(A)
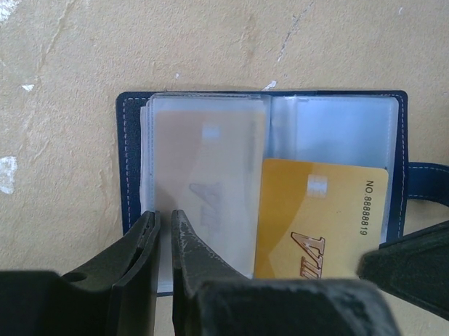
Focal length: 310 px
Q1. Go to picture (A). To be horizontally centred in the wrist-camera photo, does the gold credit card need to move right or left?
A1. Left.

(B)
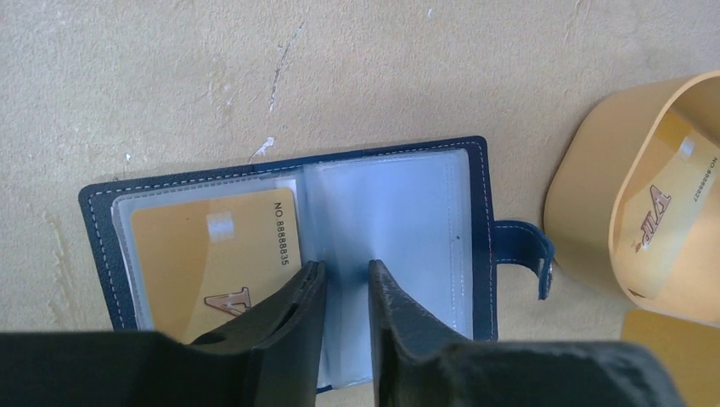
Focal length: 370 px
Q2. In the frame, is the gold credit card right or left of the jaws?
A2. Left.

